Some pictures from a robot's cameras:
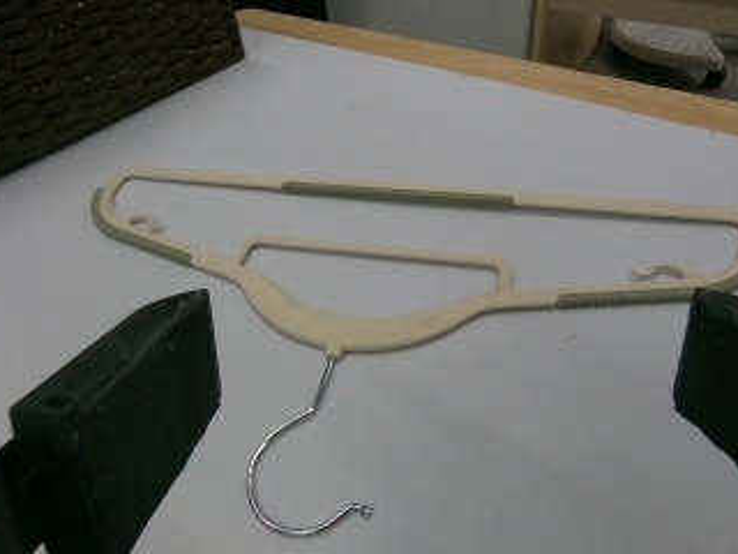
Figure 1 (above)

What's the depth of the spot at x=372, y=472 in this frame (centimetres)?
19.5
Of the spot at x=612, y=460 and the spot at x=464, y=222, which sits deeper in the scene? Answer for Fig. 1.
spot at x=464, y=222
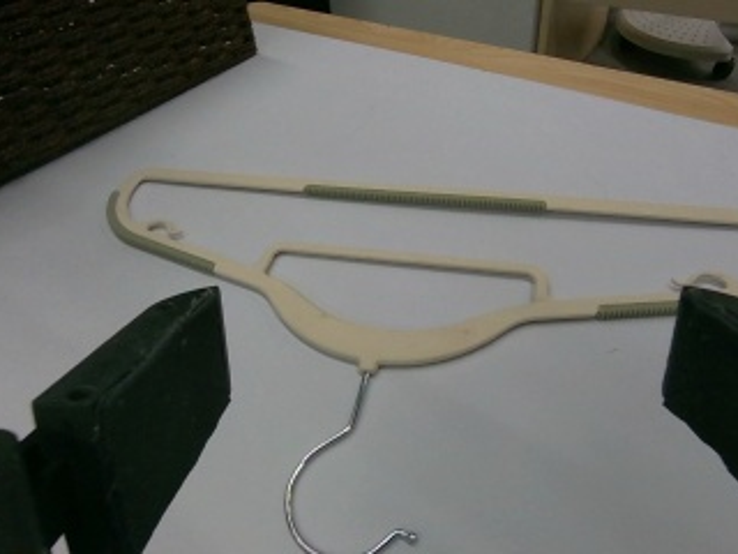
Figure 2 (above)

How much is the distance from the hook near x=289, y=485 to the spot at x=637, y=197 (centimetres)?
24.7
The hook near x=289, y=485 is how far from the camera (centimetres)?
19.5
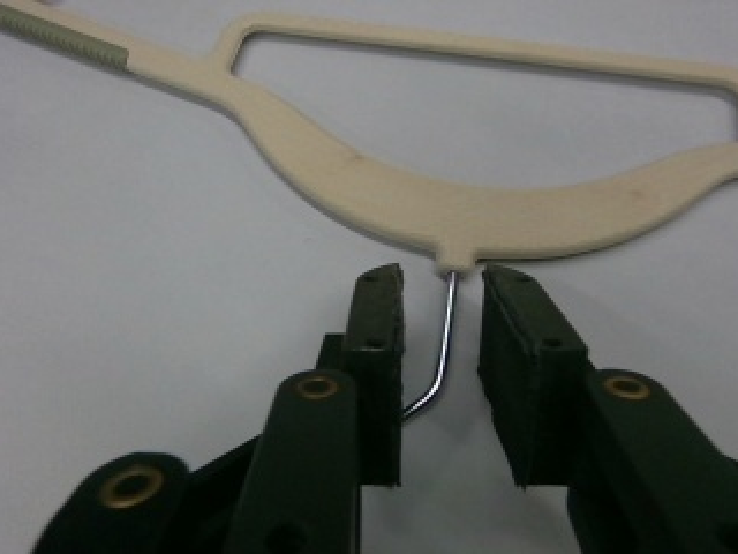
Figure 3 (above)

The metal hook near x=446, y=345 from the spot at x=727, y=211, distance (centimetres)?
8.0
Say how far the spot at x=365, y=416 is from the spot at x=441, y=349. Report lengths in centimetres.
4.0
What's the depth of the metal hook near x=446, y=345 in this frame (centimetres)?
10.9
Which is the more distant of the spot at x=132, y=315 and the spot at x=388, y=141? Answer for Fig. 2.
spot at x=388, y=141
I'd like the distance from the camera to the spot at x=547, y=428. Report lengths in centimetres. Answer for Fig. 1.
19.8
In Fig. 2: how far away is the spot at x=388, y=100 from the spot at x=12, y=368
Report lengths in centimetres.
30.4
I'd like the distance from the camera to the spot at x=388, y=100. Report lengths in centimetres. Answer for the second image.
40.2
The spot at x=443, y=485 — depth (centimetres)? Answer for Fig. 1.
18.8
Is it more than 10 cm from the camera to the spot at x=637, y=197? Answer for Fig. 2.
yes
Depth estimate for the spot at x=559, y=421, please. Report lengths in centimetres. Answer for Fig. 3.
6.9
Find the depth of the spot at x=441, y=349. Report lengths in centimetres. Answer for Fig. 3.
10.9
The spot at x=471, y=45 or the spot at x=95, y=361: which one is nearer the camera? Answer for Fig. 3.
spot at x=95, y=361
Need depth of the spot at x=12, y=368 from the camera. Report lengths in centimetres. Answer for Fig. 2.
25.4
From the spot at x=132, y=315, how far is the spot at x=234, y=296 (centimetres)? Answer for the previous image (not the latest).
5.3
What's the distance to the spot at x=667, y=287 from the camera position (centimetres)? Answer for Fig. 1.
23.6
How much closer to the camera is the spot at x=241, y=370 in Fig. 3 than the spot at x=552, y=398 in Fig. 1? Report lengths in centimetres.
9.6
